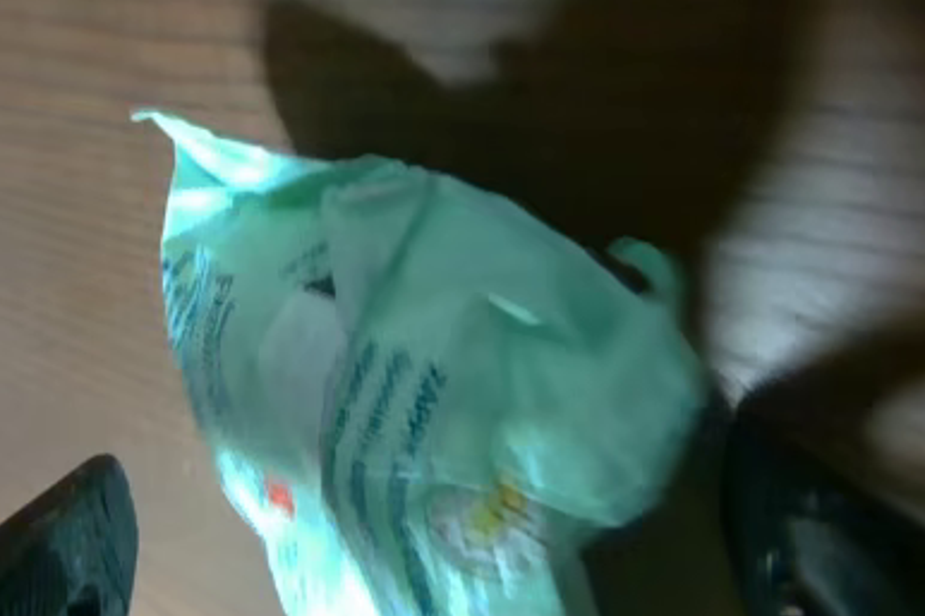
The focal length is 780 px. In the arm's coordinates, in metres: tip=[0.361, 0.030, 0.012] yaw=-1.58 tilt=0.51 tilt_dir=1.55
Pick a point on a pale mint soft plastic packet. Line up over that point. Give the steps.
Pale mint soft plastic packet: at (446, 391)
Spot straight below the gripper: (488, 396)
Offset right in the picture ≈ 0.010 m (measured in the arm's xy plane; from this camera angle, the point appears left of the landing spot)
Offset up in the picture ≈ 0.027 m
Picture right, in the arm's axes = (cos(yaw), sin(yaw)) = (cos(-1.58), sin(-1.58)) = (-0.009, -1.000)
Picture up, in the arm's axes = (-sin(yaw), cos(yaw)) = (1.000, -0.009)
Move = offset right × picture right + offset up × picture up = 0.010 × (-0.009, -1.000) + 0.027 × (1.000, -0.009) = (0.027, -0.010) m
Target = tip + move = (0.361, 0.030) + (0.027, -0.010) = (0.388, 0.020) m
Distance to move = √(0.027² + (-0.010)²) = 0.029 m
Lined up before the move (within 0.02 m)? 0.029 ≥ 0.02, so no
